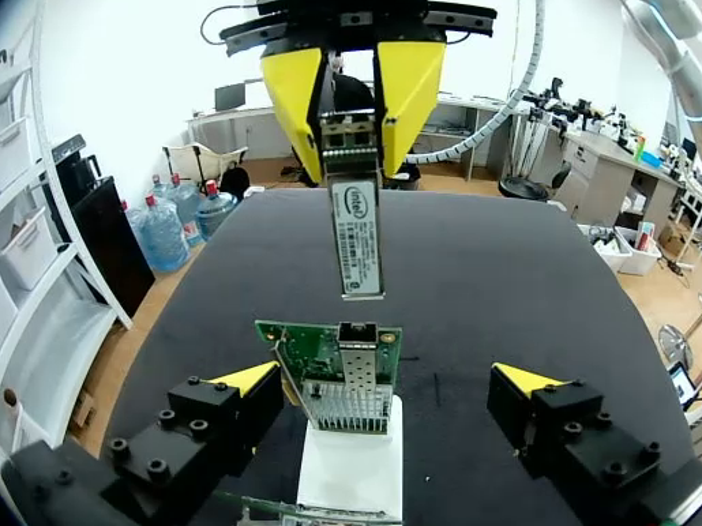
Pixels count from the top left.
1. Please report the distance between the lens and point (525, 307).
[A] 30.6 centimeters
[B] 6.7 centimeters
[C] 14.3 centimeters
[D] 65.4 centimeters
A
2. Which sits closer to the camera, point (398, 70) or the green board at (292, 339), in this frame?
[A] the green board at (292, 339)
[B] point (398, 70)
B
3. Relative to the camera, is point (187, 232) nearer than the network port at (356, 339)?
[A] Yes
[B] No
B
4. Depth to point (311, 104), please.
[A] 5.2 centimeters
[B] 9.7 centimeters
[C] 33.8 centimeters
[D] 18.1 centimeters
B
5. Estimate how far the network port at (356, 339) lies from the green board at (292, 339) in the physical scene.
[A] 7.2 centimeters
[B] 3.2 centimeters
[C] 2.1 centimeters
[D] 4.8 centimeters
B
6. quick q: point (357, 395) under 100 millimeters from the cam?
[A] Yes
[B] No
B
